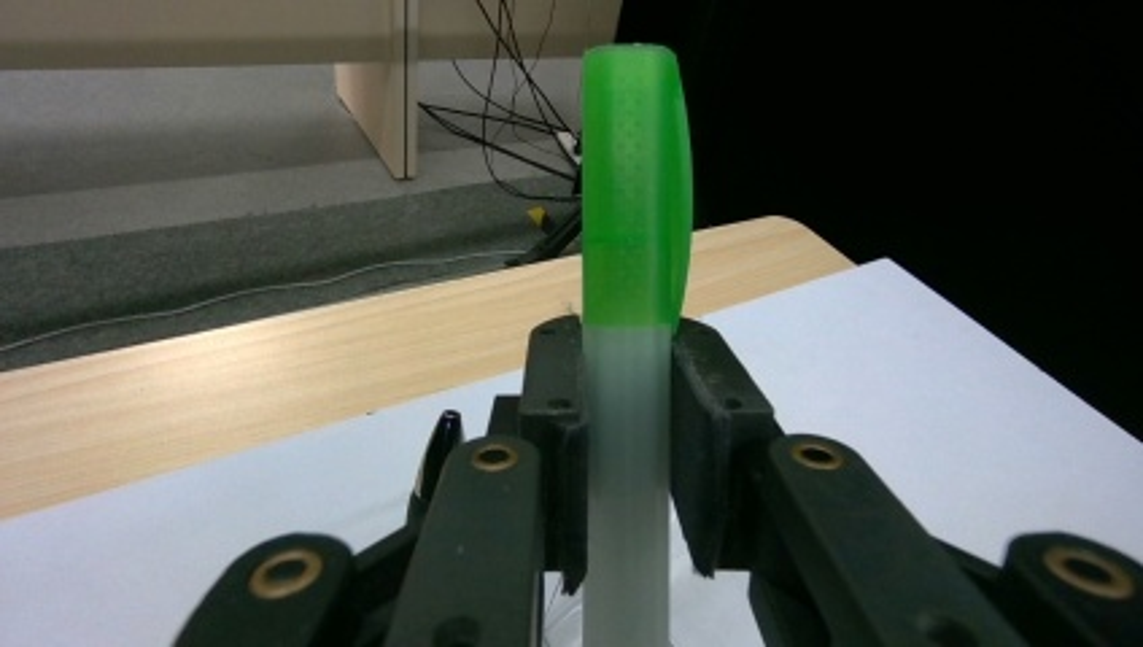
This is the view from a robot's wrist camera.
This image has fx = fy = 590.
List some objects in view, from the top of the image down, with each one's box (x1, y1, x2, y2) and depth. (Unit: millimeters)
- wooden desk: [0, 0, 620, 178]; 1467 mm
- wooden desk: [0, 216, 852, 518]; 264 mm
- white paper sheet: [0, 261, 1143, 647]; 324 mm

